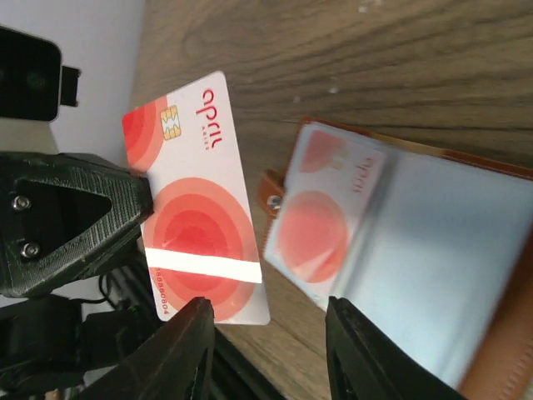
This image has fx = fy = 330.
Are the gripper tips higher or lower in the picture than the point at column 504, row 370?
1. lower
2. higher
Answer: 2
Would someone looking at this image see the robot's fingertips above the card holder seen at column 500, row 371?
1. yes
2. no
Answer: 1
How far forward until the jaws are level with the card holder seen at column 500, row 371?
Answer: 0.3 in
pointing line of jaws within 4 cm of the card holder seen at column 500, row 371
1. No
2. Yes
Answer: 1
